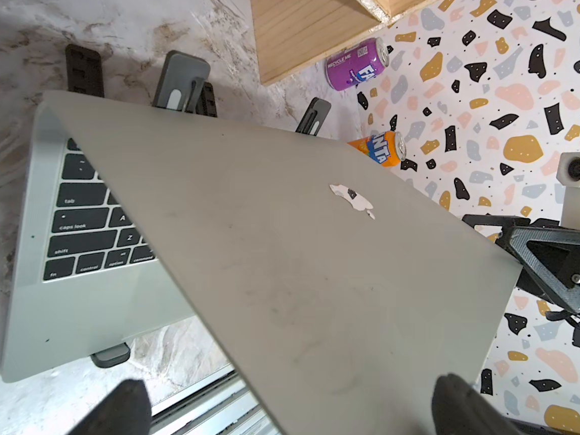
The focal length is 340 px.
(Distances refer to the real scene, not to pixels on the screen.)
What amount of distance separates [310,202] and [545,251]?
24.8 centimetres

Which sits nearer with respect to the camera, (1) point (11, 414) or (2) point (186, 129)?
(2) point (186, 129)

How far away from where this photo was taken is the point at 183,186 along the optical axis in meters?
0.14

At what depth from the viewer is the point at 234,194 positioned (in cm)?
16.0

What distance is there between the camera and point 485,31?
26.52 inches

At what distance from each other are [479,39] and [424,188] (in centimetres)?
31.0

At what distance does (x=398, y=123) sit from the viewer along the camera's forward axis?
800 mm

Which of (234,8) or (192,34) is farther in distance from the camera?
(234,8)

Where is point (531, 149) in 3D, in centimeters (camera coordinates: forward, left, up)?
(65.3, -47.5, 12.6)

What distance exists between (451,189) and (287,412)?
76.3cm

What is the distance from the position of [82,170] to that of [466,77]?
29.73 inches

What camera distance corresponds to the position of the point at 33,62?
292mm

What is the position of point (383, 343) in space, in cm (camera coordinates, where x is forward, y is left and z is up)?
(12.3, -3.4, -4.2)

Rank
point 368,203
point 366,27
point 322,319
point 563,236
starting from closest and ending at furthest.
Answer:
1. point 322,319
2. point 368,203
3. point 563,236
4. point 366,27

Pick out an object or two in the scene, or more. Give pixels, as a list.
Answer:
- orange can [378,148]
- logo [351,197]

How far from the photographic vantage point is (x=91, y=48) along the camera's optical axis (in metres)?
0.33

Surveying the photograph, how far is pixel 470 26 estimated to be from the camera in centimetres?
68.9

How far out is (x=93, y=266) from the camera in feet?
0.81
